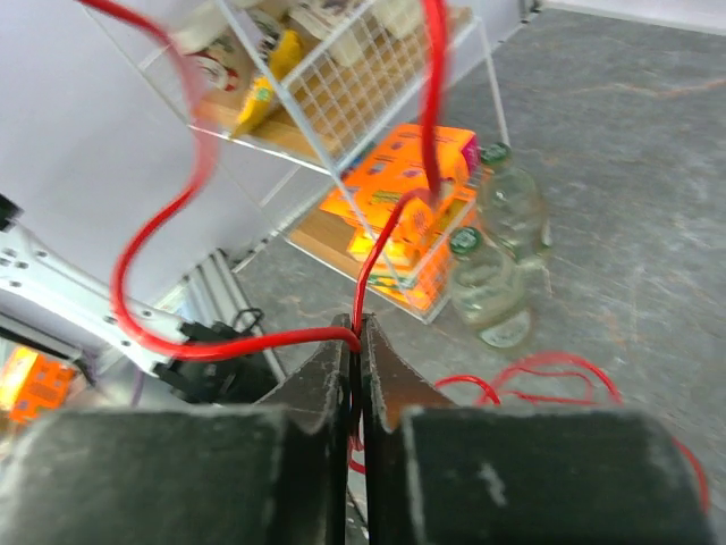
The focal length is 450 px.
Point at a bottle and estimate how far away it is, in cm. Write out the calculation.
Position in the image: (484, 278)
Edge pixels: (451, 295), (523, 280)
Size in the image = √((523 − 451)² + (295 − 280)²) = 74 px
Real size ≈ 6.3 cm
Distance = focal length × real size ÷ size in the image = 450 × 6.3 ÷ 74 = 38.3 cm
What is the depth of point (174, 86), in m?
0.525
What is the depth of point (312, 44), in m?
0.405
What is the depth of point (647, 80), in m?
0.572
